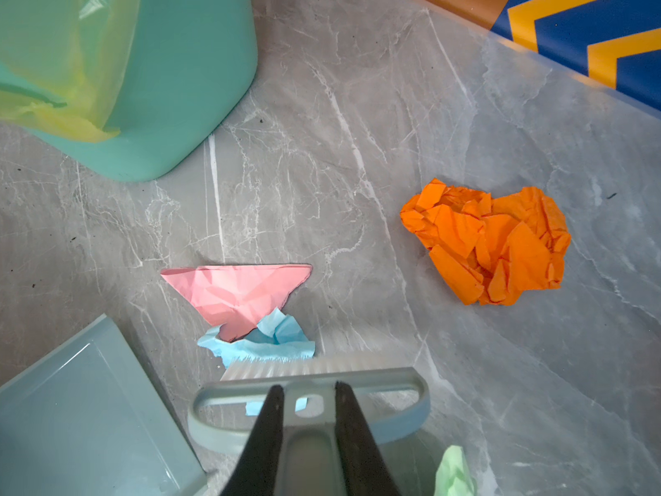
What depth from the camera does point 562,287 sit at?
234 mm

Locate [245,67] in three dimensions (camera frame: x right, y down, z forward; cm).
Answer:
(-7.3, -14.5, 23.0)

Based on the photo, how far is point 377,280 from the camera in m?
0.225

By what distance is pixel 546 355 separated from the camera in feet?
0.726

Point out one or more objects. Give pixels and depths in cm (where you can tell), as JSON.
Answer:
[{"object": "pink scrap", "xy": [238, 296], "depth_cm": 21.1}, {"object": "brush", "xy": [309, 378], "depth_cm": 9.5}, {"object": "light blue scrap", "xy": [265, 343]}]

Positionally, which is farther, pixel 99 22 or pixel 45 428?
pixel 45 428

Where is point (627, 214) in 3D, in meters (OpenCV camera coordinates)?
(0.245, -0.026, 0.251)

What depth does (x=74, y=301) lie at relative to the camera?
20.6 cm

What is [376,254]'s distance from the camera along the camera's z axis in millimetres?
230

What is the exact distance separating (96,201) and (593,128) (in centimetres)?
44.6

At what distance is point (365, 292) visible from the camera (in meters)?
0.222

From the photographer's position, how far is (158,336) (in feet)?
0.671

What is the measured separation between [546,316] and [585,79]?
0.231 meters

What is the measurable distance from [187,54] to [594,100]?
35.4 centimetres

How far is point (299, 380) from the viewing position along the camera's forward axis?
9.5 cm

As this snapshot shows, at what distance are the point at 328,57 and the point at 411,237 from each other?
18.6 cm

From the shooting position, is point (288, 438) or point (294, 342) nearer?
point (288, 438)

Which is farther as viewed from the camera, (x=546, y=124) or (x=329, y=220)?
(x=546, y=124)
